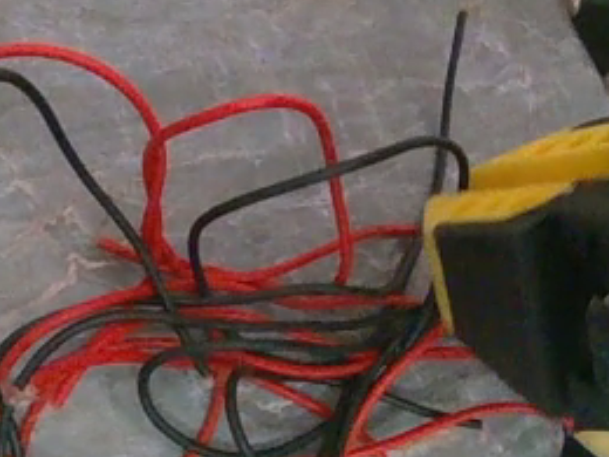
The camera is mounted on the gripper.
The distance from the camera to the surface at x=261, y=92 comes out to 31.6 cm.
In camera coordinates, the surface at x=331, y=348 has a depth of 29.2 cm.
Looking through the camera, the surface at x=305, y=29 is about 33.0 cm away.
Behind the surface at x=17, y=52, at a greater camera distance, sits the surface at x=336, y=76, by 5.0 cm.
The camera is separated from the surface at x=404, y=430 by 30.8 cm.
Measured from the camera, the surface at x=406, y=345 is 30.0 cm away.
